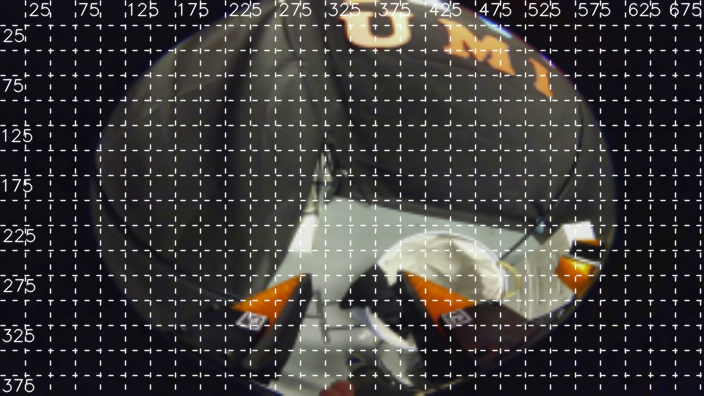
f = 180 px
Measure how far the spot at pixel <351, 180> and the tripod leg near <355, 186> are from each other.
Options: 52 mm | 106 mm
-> 52 mm
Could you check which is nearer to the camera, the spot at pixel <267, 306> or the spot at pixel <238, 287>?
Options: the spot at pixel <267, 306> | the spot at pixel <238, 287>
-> the spot at pixel <267, 306>
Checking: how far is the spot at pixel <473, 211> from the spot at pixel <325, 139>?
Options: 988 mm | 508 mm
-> 988 mm
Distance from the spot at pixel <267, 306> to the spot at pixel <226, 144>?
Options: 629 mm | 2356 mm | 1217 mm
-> 629 mm
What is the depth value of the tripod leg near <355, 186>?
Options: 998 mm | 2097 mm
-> 998 mm
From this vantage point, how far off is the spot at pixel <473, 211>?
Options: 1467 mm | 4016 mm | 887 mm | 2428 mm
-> 887 mm
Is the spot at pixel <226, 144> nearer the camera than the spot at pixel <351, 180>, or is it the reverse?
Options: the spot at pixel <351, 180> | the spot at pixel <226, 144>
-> the spot at pixel <226, 144>
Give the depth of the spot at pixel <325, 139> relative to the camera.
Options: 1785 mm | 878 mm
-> 878 mm
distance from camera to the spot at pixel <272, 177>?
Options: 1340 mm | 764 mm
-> 764 mm
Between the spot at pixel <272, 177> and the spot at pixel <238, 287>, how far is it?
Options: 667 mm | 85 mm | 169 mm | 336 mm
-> 667 mm
